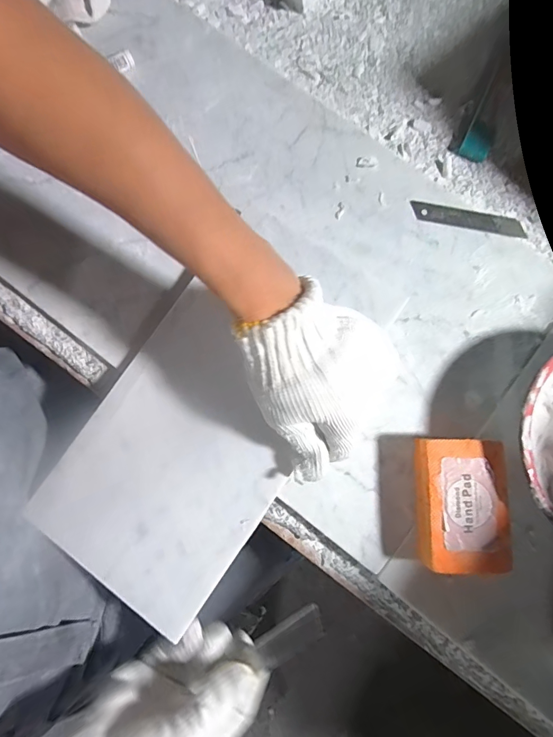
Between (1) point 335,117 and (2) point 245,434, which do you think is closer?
(2) point 245,434

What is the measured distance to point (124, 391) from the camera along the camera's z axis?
1.038ft

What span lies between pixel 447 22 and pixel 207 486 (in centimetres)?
50.5

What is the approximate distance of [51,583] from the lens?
0.300m

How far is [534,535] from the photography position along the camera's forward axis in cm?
31.8

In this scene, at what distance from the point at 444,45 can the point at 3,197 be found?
44.7 cm

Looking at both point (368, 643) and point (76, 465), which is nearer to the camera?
point (76, 465)

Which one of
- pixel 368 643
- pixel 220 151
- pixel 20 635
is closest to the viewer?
pixel 20 635

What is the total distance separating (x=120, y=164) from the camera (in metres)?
0.185

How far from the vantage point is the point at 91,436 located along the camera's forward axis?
31.3 cm

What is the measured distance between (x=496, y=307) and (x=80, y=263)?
1.178 ft

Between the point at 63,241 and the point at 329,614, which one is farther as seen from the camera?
the point at 329,614

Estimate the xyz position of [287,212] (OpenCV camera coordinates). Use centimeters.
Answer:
(1.0, -13.9, 35.5)

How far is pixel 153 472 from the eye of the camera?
304 mm

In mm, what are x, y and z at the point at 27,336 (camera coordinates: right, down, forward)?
(-216, -28, 348)

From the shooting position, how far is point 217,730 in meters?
0.269

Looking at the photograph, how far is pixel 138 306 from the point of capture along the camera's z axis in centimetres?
33.7

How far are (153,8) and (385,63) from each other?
232 millimetres

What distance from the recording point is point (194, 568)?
29.0 cm

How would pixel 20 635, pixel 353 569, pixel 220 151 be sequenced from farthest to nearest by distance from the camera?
pixel 220 151 → pixel 353 569 → pixel 20 635

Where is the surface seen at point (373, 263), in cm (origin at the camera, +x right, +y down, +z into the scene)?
(8.4, -9.0, 34.6)

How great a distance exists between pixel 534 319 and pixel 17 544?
1.450ft

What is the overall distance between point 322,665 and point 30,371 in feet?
3.314
